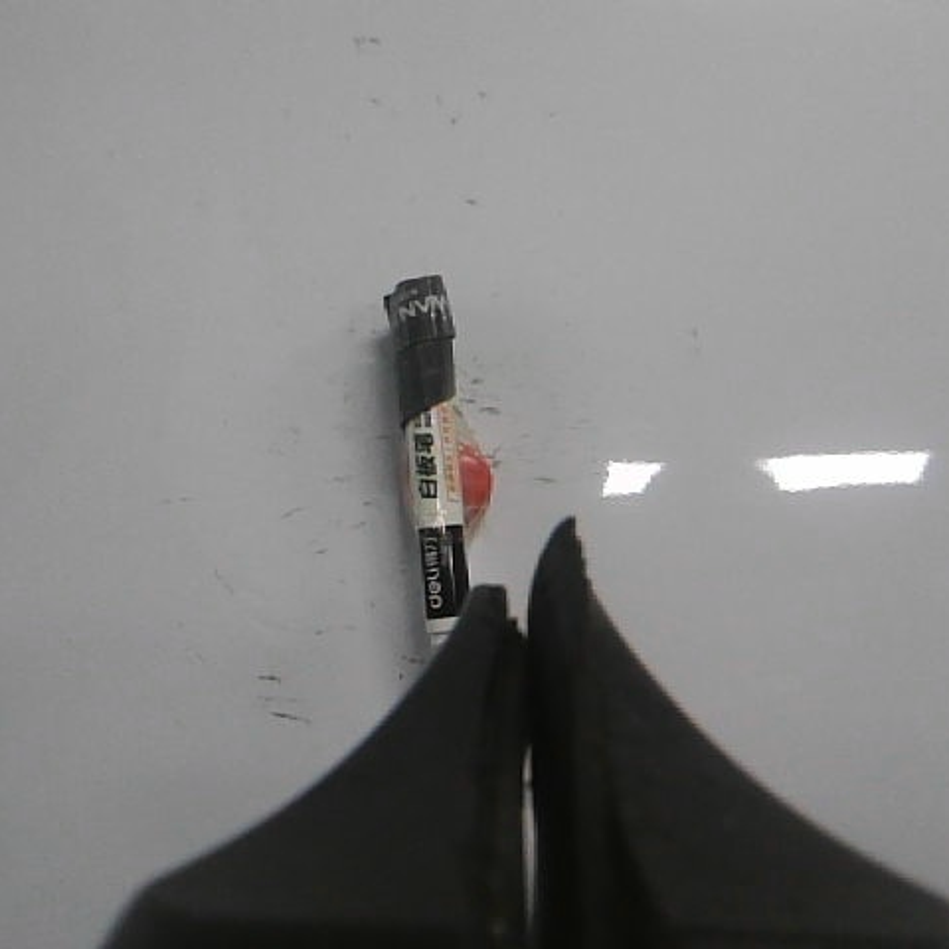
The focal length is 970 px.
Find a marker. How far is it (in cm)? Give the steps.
Location: (418, 307)
Endpoints: (406, 463), (459, 456)
Apparent size = √((459 − 406)² + (463 − 456)²) = 53 px
Actual size ≈ 1.6 cm
Distance from the camera = focal length × actual size ÷ apparent size = 970 × 1.6 ÷ 53 = 29.3 cm
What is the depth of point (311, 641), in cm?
31.3
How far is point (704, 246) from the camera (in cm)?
34.6
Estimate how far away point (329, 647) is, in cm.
31.4
